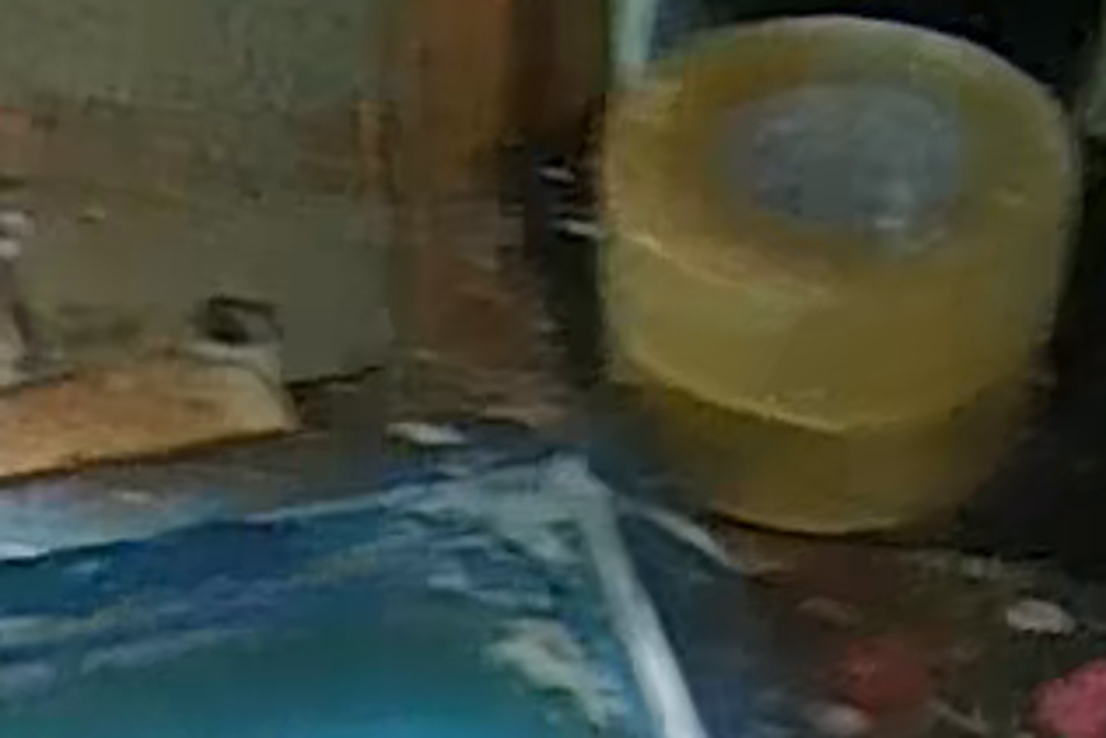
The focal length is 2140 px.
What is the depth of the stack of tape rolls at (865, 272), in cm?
67.4
